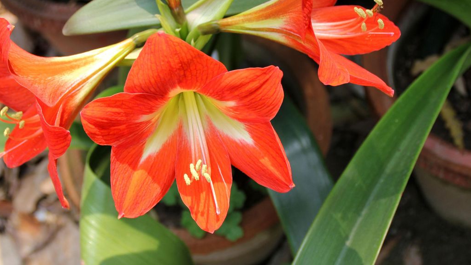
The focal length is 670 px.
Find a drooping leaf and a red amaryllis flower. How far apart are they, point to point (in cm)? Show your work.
Drooping leaf: pixel (302, 176), depth ≈ 56.9 cm
Red amaryllis flower: pixel (188, 130), depth ≈ 44.8 cm
Gap across the image ≈ 10.2 cm
Depth gap = 56.9 - 44.8 = 12.1 cm
Straight-line distance = √(gap across the image² + depth gap²) = √(10.2² + 12.1²) = 15.8 cm
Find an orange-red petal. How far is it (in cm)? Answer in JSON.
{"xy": [201, 189], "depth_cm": 43.8}
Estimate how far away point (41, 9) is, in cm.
73.0
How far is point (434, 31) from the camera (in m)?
0.66
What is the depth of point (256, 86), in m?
0.40
